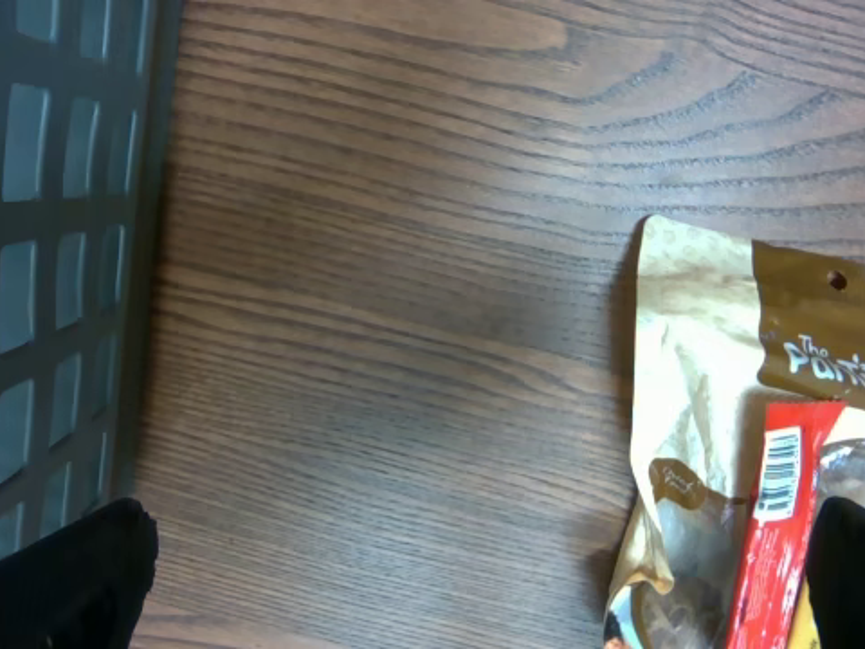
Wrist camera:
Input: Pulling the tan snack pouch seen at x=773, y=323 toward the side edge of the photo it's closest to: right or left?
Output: Right
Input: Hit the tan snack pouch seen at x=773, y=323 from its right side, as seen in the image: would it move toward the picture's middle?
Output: Yes
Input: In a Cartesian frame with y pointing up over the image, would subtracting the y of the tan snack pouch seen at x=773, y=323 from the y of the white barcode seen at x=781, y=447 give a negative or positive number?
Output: Negative
